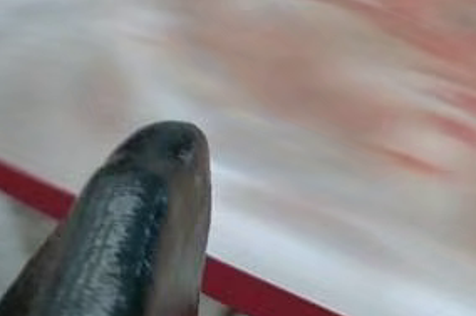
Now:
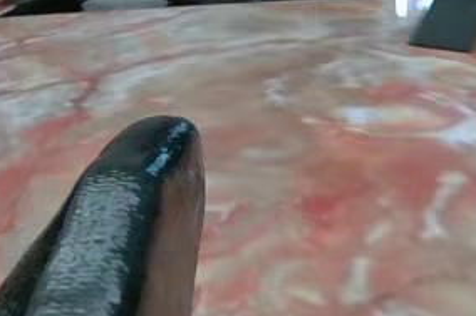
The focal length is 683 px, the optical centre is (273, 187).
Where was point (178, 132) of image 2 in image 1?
on the gripper
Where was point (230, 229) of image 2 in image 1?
out of view
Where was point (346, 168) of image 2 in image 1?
out of view
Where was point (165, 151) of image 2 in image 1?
on the gripper
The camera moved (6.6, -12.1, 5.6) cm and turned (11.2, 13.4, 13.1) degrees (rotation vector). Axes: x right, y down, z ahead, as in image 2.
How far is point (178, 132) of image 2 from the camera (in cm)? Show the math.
Same point in image 1: it moves with the camera, so can't triangulate
Depth ≈ 8.9 cm
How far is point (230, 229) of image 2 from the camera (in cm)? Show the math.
Same point in image 1: out of view, so can't triangulate
Depth ≈ 37.9 cm
